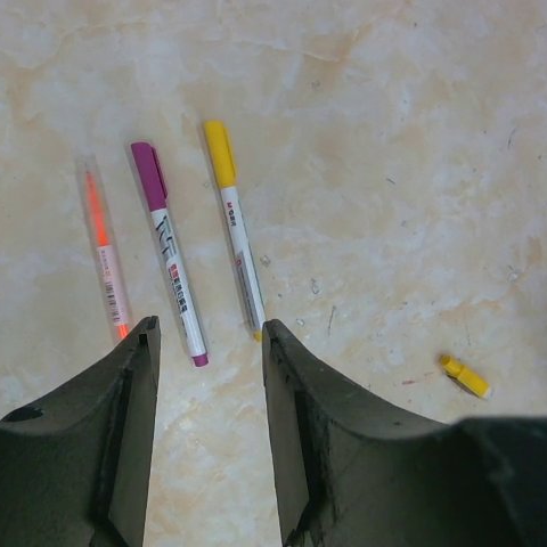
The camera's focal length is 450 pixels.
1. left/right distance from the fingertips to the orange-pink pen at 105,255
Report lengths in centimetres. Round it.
Left: 7 centimeters.
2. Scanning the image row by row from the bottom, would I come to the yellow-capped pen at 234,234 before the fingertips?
No.
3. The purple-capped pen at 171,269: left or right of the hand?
Left.
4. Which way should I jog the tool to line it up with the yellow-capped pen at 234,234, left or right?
Right.
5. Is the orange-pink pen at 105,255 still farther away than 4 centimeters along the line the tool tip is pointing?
Yes.
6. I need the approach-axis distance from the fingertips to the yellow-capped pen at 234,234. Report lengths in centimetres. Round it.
12 centimeters.
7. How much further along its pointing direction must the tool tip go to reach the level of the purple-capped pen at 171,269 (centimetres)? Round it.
9 centimeters.
